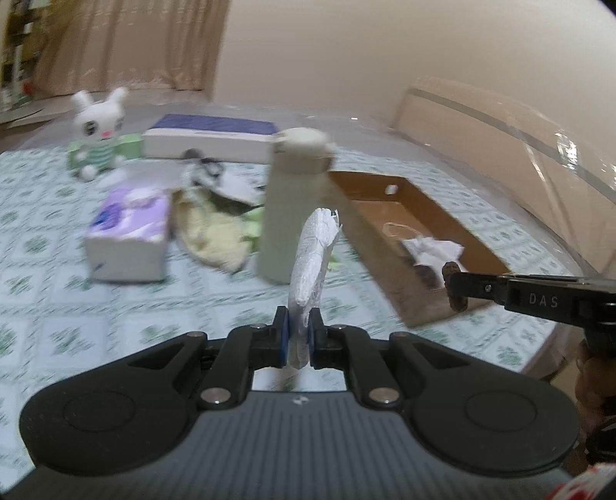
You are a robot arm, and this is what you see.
range to the surface at 243,309:
0.306 m
range to the surface at 343,273:
0.394 m
range to the surface at 422,262:
0.397 m
